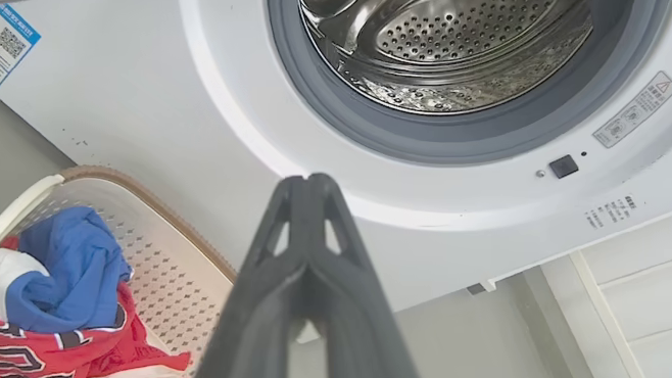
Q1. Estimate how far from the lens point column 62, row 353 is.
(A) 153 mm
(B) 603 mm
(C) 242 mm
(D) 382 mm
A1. (D) 382 mm

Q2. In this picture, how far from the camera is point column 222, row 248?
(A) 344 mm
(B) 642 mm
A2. (B) 642 mm

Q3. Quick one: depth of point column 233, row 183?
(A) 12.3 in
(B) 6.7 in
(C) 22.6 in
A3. (C) 22.6 in

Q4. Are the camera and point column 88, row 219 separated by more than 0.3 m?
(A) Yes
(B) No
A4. (A) Yes

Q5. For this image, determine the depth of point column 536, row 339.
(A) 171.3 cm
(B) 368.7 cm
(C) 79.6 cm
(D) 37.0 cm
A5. (A) 171.3 cm

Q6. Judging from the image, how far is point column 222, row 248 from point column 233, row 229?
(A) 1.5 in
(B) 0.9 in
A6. (A) 1.5 in

